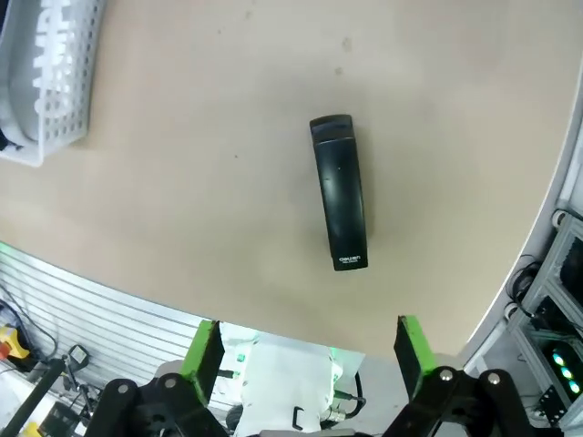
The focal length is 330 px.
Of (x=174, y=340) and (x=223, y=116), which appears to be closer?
(x=223, y=116)

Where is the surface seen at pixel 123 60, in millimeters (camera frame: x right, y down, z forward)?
(-145, -143, 233)

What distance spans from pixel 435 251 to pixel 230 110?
217 mm

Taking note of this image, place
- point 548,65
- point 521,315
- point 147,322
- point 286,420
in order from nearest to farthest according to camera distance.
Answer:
point 548,65 < point 286,420 < point 147,322 < point 521,315

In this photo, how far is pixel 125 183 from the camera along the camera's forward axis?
0.921ft

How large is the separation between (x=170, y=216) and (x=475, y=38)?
0.307 m

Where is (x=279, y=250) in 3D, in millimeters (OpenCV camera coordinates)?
(-11, 23, 295)

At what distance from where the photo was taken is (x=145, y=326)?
537 millimetres

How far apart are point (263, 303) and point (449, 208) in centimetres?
19.8

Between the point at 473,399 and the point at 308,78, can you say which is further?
the point at 308,78

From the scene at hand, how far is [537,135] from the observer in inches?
8.86

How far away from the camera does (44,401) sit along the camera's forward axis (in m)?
0.593

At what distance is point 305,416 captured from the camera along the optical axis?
14.99 inches

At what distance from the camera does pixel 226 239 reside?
0.295m

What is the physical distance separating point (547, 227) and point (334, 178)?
4.171 feet

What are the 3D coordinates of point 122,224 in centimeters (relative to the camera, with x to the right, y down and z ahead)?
(-16.9, -0.1, 30.0)

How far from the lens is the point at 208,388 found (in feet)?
0.384

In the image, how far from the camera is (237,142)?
10.12 inches

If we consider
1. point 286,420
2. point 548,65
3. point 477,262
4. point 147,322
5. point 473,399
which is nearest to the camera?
point 473,399

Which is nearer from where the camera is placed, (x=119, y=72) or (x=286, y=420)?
(x=119, y=72)

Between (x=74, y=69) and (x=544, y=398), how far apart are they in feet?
4.922

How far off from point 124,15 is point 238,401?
26.05 inches

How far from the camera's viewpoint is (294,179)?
266mm
